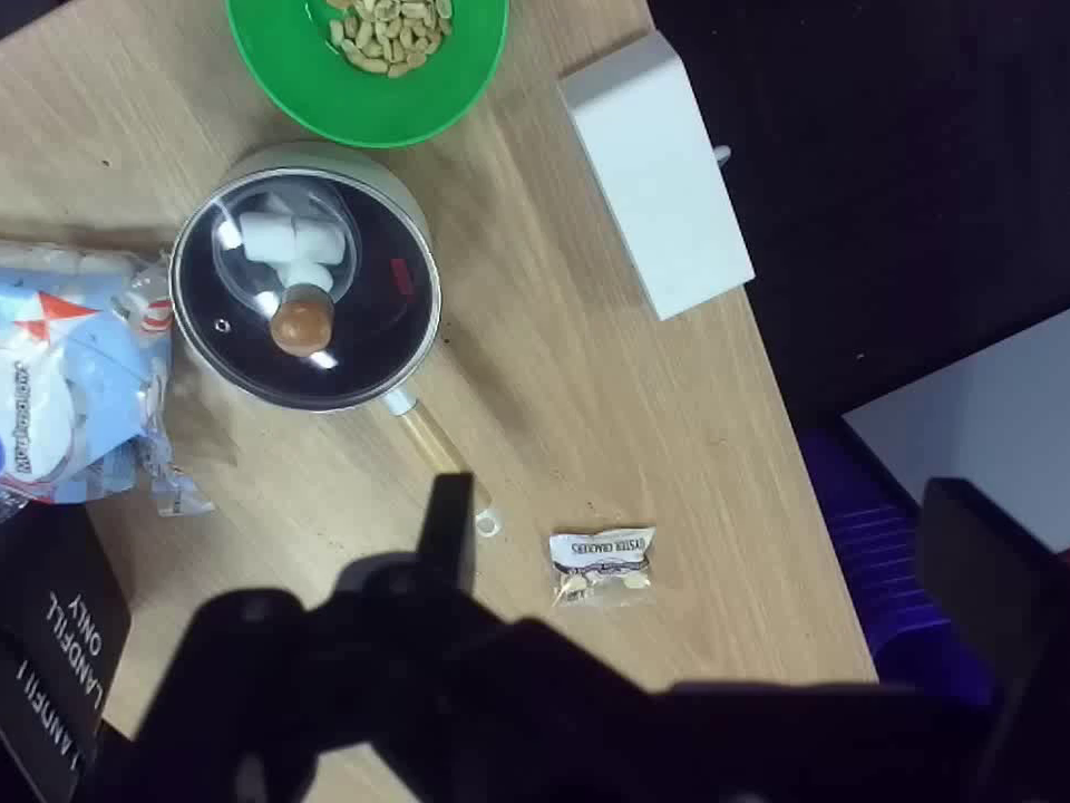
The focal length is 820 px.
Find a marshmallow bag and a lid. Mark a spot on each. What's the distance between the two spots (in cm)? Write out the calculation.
Marshmallow bag: pixel (49, 378), depth ≈ 53.5 cm
Lid: pixel (370, 339), depth ≈ 54.4 cm
Gap across the image ≈ 20.9 cm
Depth gap = 54.4 − 53.5 = 0.9 cm
Total distance = √(gap across the image² + depth gap²) = √(20.9² + 0.9²) = 20.9 cm
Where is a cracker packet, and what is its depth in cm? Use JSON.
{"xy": [603, 568], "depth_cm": 78.6}
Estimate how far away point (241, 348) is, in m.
0.530
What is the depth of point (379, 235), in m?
0.516
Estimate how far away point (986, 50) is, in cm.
133.5
